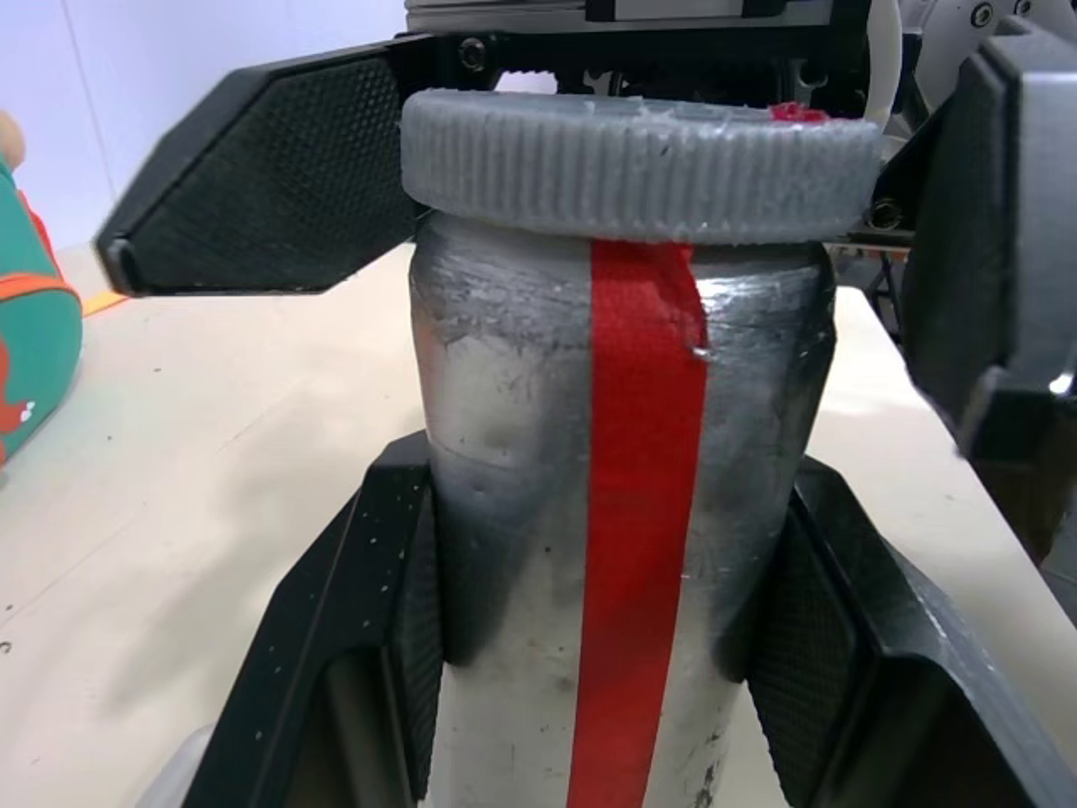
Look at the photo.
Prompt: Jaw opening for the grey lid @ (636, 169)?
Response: ~0.012 m

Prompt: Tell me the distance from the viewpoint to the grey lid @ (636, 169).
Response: ~0.054 m

